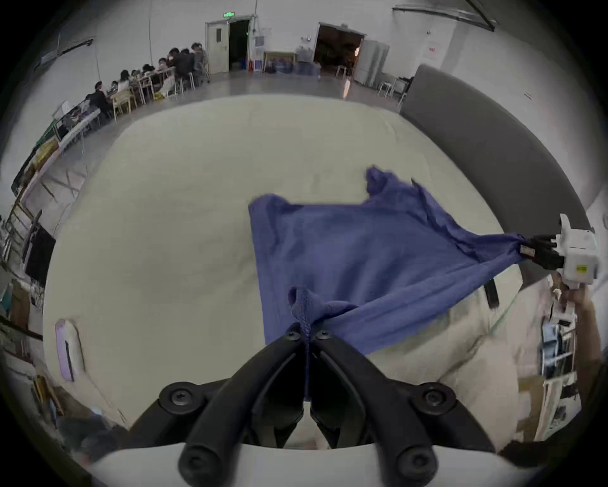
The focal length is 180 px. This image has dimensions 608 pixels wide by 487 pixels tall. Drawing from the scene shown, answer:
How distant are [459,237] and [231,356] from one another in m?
0.597

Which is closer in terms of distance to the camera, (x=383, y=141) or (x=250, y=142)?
(x=250, y=142)

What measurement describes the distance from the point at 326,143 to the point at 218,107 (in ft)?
2.189

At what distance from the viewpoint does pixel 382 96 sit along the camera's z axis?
3.810 meters

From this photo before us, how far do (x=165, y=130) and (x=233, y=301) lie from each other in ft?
2.816

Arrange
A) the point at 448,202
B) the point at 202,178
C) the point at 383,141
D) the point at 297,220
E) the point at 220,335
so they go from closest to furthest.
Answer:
the point at 220,335 → the point at 297,220 → the point at 202,178 → the point at 448,202 → the point at 383,141

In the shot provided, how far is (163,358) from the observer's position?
203 millimetres

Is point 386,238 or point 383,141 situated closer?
point 386,238

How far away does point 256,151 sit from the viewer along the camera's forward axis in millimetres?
497

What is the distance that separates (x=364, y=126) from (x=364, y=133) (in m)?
0.113

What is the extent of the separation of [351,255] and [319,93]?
3.926 m

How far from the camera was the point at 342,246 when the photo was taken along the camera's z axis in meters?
0.299

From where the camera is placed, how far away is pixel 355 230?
31.7cm

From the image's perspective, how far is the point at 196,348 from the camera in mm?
228

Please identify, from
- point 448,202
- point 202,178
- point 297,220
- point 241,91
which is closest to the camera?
point 297,220

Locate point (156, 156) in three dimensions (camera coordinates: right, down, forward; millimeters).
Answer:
(-532, -314, 455)

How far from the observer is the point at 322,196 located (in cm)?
42.9

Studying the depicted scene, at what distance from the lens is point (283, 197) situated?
407 millimetres

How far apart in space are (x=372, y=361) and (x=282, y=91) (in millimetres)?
3901

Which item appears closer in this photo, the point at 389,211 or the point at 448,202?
the point at 389,211

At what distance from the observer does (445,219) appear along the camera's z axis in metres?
0.408

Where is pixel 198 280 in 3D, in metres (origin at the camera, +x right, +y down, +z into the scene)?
(-0.191, 0.065, 0.286)

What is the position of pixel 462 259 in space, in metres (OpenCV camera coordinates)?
(0.425, 0.041, 0.361)
